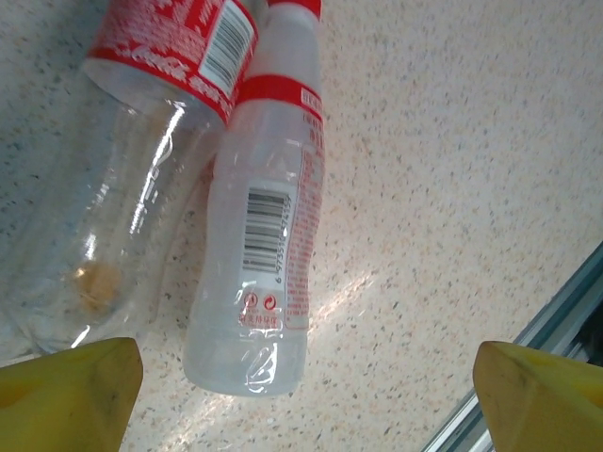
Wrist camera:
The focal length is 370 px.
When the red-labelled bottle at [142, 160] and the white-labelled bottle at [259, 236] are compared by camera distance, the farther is the red-labelled bottle.
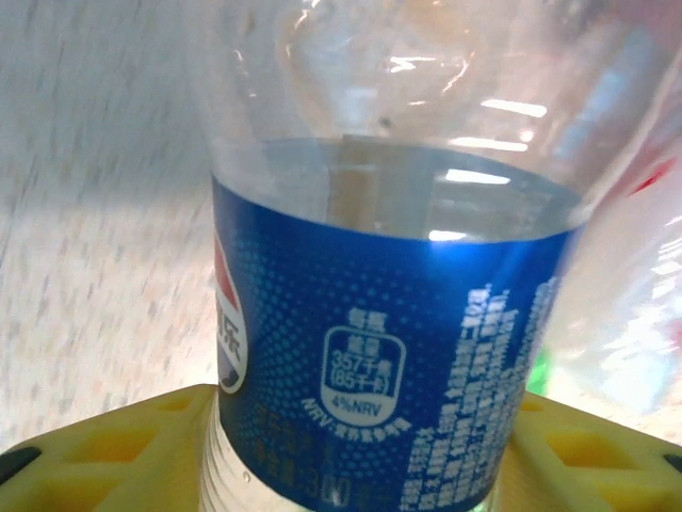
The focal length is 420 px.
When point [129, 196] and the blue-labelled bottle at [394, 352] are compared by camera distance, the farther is point [129, 196].
